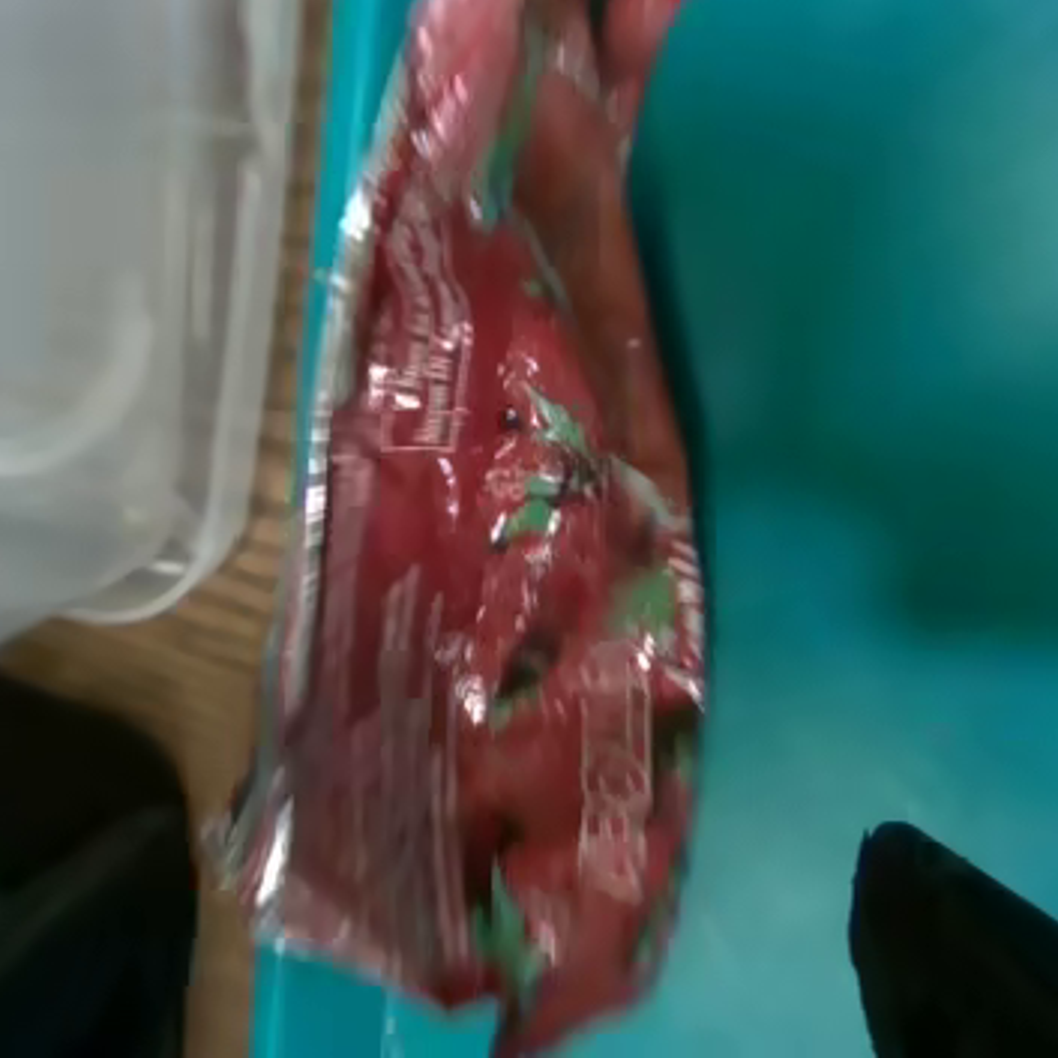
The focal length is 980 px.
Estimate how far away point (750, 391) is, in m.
0.12
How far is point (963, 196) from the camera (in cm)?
10.6
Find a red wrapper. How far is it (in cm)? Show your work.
Location: (454, 837)
Edges: (309, 458), (690, 537)
Size in the image = √((690 - 309)² + (537 - 458)²) = 389 px
Actual size ≈ 4.4 cm
Depth = focal length × actual size / size in the image = 980 × 4.4 / 389 = 11.1 cm
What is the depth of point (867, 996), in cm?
9.4
